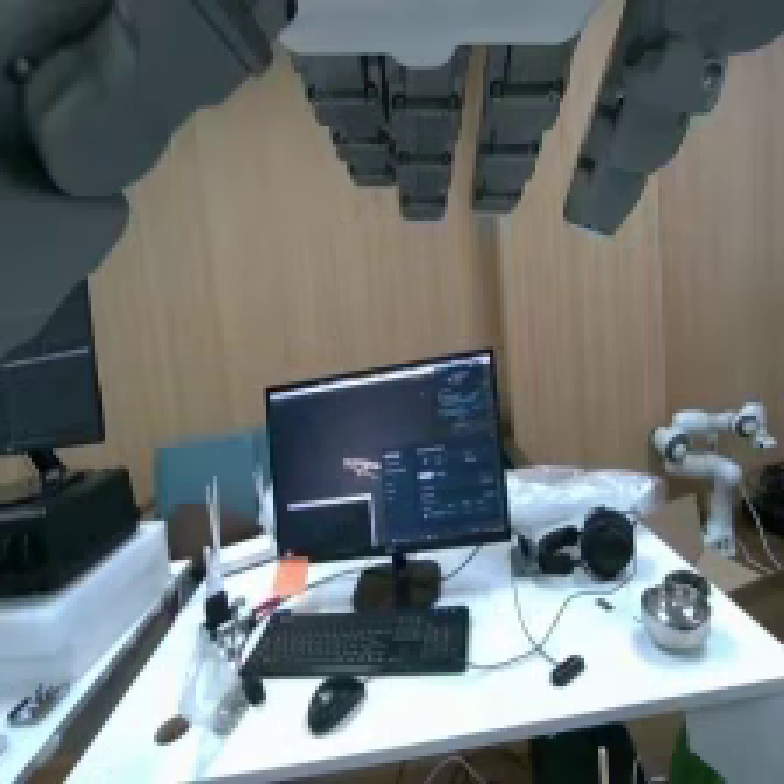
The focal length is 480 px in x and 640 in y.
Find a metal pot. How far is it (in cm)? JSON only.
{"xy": [677, 610], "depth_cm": 84.5}
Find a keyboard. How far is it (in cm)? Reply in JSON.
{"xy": [358, 642], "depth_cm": 96.5}
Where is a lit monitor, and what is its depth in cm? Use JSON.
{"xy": [386, 463], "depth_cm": 111.0}
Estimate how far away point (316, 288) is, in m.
2.751
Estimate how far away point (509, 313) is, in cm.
250.2
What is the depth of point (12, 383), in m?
1.096
